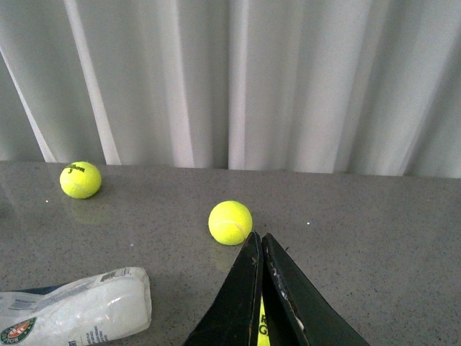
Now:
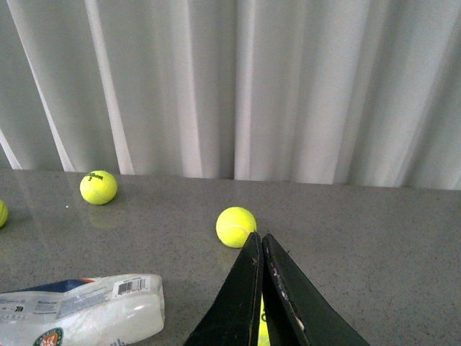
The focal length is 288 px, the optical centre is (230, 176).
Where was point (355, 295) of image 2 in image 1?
[360, 297]
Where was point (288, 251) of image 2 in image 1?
[286, 248]
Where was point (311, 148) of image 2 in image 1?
[310, 135]
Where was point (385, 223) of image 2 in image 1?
[389, 215]
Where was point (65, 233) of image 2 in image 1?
[44, 231]
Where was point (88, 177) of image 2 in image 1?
[68, 169]
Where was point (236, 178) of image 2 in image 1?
[230, 167]
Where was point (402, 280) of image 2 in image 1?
[409, 278]
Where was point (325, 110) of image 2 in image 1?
[326, 94]
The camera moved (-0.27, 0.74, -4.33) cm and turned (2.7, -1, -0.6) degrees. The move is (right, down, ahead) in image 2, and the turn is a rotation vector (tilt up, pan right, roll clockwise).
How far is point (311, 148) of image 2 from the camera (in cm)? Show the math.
Match in image 1: (310, 135)
Lens distortion: small
Corrected for the turn = (310, 135) rotated by (-2.7, 1, 0.6) degrees = (315, 149)
Shift in x = 315 - 311 = 4 px, too small to triangulate
Depth by eye: about 64.3 cm
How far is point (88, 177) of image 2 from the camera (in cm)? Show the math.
Match in image 1: (68, 169)
Lens distortion: small
Corrected for the turn = (68, 169) rotated by (-2.7, 1, 0.6) degrees = (75, 181)
Shift in x = 75 - 88 = -13 px
Pixels from centre = 75 - 230 = -155 px
Depth = (focal length * move right - pixels from centre * move ahead) / shift = (288 * (-0.27) - (-155) * (-4.33)) / (-13) = (-77.76 - 671.15) / (-13) = -748.91 / (-13) = 57.6 cm
